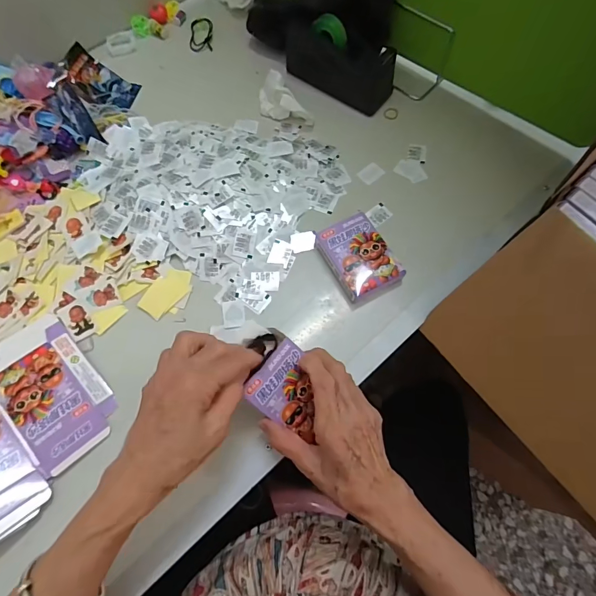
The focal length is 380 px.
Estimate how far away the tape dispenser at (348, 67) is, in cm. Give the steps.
Edge pixels: (286, 44), (393, 87)
Physical size ~ 15.7 cm
Size in pixels = sqrt((393 - 286)**2 + (87 - 44)**2) = 115 px
Depth = focal length * physical size / size in pixels = 380 * 15.7 / 115 = 51.9 cm
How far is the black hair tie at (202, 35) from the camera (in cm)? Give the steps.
Edge pixels: (201, 17), (199, 52)
Physical size ~ 5.3 cm
Size in pixels = sqrt((201 - 199)**2 + (52 - 17)**2) = 35 px
Depth = focal length * physical size / size in pixels = 380 * 5.3 / 35 = 57.5 cm
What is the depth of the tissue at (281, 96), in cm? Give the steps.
Edge pixels: (270, 69), (311, 126)
Physical size ~ 9.5 cm
Size in pixels = sqrt((311 - 270)**2 + (126 - 69)**2) = 70 px
Depth = focal length * physical size / size in pixels = 380 * 9.5 / 70 = 51.6 cm
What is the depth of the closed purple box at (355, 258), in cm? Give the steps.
Edge pixels: (338, 222), (381, 293)
Physical size ~ 9.7 cm
Size in pixels = sqrt((381 - 338)**2 + (293 - 222)**2) = 83 px
Depth = focal length * physical size / size in pixels = 380 * 9.7 / 83 = 44.4 cm
